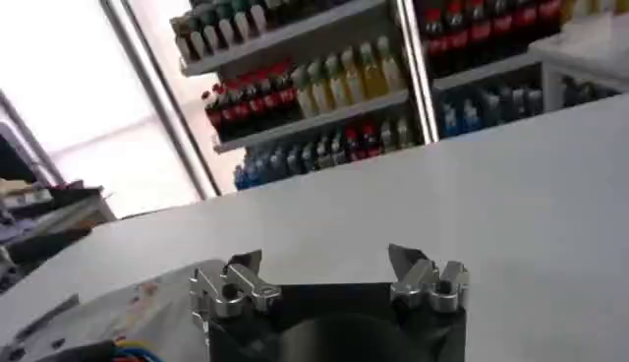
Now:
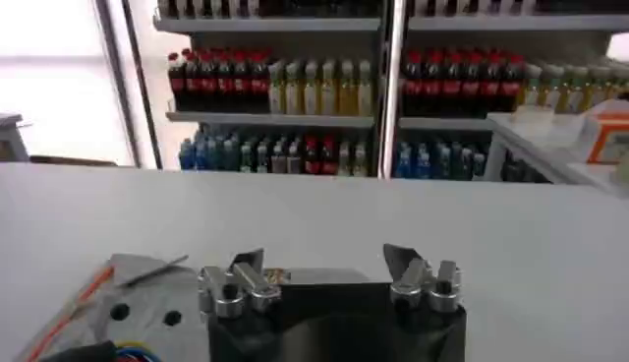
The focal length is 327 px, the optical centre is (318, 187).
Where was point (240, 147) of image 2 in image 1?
[286, 158]
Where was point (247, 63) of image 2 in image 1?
[270, 78]
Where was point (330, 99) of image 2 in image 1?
[357, 86]
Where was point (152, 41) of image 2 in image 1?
[186, 88]
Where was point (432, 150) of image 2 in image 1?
[479, 103]
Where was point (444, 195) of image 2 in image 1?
[492, 143]
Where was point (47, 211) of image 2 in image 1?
[132, 257]
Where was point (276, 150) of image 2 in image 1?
[319, 151]
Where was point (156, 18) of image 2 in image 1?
[183, 66]
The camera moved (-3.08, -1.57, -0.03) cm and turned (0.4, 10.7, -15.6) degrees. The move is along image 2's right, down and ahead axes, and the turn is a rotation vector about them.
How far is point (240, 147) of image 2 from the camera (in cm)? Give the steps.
In image 1: (286, 158)
Lens distortion: small
With the camera's turn undone = (286, 158) rotated by (-0.4, -10.7, 15.6) degrees = (232, 143)
Shift in x = 232 - 240 = -8 px, too small to triangulate
Depth ≈ 148.0 cm
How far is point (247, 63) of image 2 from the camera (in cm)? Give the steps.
In image 1: (270, 78)
Lens distortion: small
With the camera's turn undone = (270, 78) rotated by (-0.4, -10.7, 15.6) degrees = (239, 59)
Shift in x = 239 - 247 = -8 px, too small to triangulate
Depth ≈ 131.7 cm
